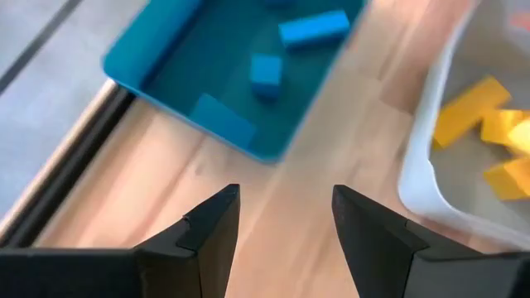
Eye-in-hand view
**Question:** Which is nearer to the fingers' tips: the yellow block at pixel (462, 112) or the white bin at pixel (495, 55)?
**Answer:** The yellow block

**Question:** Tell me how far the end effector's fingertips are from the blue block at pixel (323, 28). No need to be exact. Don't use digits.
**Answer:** Twenty-four centimetres

